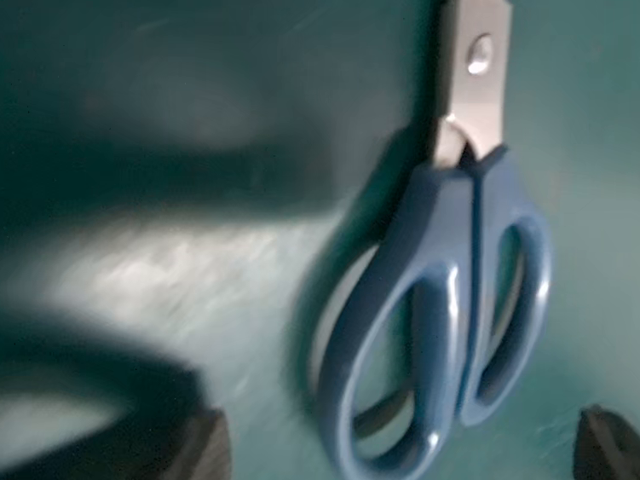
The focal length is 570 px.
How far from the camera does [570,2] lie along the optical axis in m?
0.11

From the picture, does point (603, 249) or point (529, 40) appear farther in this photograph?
point (603, 249)

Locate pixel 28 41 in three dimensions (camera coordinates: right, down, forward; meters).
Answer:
(-0.032, -0.021, 0.065)

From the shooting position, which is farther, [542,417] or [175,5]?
[542,417]

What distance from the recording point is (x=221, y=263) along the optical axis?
0.310ft

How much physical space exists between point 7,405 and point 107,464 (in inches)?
0.80

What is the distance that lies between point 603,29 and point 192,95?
0.320 feet

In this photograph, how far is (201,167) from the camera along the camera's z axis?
8.4 cm

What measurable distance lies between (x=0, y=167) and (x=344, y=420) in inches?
2.82

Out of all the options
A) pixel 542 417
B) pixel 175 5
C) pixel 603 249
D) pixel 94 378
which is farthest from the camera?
pixel 542 417

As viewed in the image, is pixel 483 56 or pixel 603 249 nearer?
pixel 483 56

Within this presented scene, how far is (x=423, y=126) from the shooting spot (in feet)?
0.34

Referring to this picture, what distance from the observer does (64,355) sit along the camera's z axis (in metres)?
0.09

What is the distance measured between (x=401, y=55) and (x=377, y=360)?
0.06 m

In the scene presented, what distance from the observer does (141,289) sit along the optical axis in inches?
3.51

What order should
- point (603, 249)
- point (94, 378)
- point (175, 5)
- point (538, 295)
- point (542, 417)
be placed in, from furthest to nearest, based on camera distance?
point (542, 417) → point (603, 249) → point (538, 295) → point (94, 378) → point (175, 5)

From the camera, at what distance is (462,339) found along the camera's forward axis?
0.400 feet

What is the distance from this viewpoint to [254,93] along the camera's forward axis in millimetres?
83

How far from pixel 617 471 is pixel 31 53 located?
0.302 ft

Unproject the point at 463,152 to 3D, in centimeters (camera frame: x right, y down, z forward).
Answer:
(2.8, -1.6, 10.9)

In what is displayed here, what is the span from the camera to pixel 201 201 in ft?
0.28

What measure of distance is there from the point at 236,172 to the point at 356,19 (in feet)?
0.09

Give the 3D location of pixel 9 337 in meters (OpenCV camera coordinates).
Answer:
(-0.038, 0.010, 0.082)
